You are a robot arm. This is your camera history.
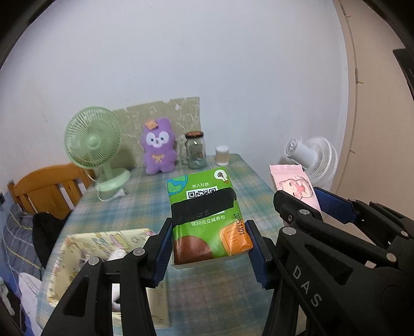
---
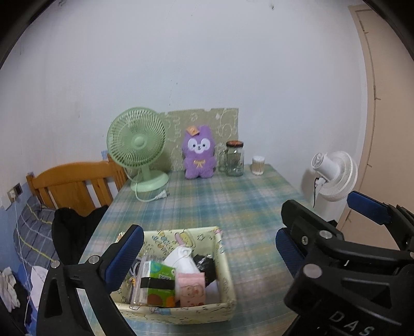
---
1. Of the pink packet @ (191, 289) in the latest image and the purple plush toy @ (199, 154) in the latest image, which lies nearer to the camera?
pink packet
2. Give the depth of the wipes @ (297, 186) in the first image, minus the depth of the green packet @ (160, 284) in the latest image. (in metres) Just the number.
-0.062
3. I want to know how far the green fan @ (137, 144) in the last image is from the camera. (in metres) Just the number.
0.467
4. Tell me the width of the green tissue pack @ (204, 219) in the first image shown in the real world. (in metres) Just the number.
0.046
